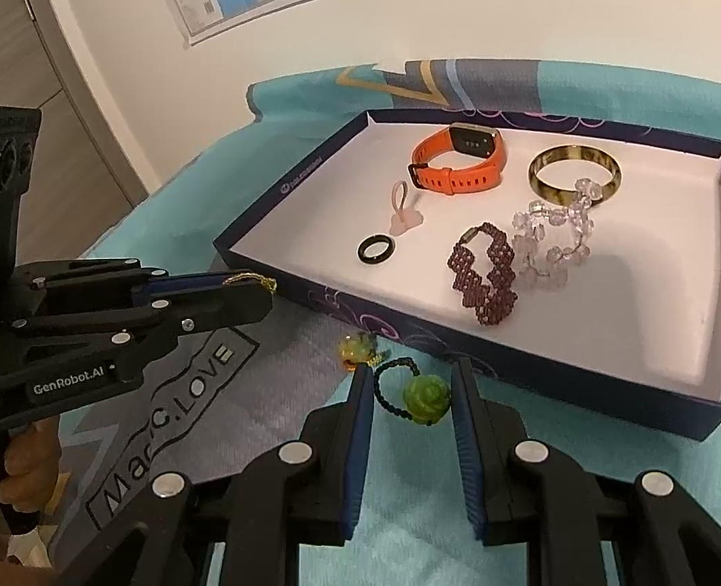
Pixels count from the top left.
Operator: Give me the depth of the green rose charm at 427,397. Tell me briefly.
Robot: The estimated depth of the green rose charm at 427,397 from the camera is 11.9 centimeters.
Operator: Point 584,191 or point 311,103, farther from camera? Tell me briefly.
Robot: Depth comparison of point 584,191 and point 311,103: the farther is point 311,103.
Operator: Could you estimate how far point 427,405 is from the camera? Tell me briefly.
Robot: The z-distance from the camera to point 427,405 is 11.8 centimeters.
Operator: What's the range from the camera to point 92,309? Tell me briefly.
Robot: Point 92,309 lies at roughly 16.8 centimeters from the camera.
